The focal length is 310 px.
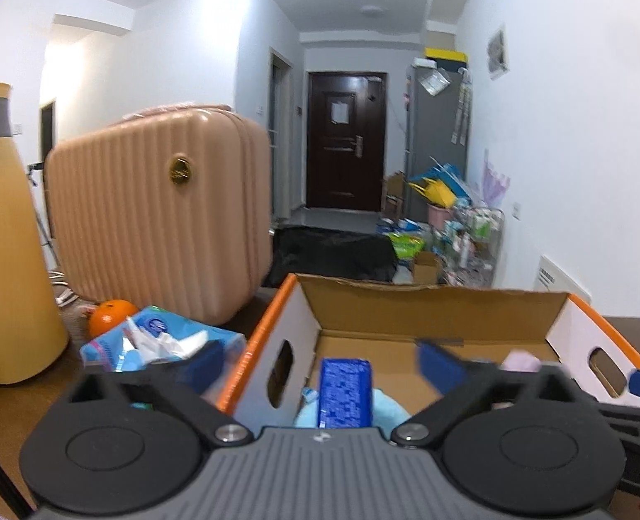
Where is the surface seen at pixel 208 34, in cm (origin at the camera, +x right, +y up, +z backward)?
(-98.4, 199.0, -206.5)

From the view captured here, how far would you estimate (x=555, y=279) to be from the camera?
98.9 centimetres

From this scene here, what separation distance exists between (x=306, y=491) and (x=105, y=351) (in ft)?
0.809

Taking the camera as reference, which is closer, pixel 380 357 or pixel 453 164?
pixel 380 357

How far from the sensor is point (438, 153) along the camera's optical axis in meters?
2.537

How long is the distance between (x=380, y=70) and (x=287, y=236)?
3.862 m

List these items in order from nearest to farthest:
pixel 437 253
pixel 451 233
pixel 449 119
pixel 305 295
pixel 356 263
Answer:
pixel 305 295 → pixel 356 263 → pixel 451 233 → pixel 437 253 → pixel 449 119

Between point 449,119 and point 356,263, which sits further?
point 449,119

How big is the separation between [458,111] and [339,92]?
2.272 metres

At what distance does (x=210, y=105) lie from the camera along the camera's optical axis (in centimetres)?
31.9

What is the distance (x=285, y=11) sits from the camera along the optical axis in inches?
112.58

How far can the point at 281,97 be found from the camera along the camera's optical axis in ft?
11.511

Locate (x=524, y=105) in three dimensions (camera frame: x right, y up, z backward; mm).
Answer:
(1103, 846, -1258)

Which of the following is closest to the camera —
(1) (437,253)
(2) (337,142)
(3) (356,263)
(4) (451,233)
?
(3) (356,263)

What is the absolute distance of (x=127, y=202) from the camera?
28.0 cm

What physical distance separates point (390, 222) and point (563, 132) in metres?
2.167

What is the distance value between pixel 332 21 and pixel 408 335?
4.290 m

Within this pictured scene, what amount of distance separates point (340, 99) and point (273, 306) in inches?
179.39

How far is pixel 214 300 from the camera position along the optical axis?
30.2 centimetres

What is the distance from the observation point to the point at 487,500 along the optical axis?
0.035m

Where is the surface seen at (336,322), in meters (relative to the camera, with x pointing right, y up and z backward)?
(0.018, -0.067, -0.327)

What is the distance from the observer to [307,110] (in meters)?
4.264

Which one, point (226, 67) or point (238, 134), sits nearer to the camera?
point (238, 134)
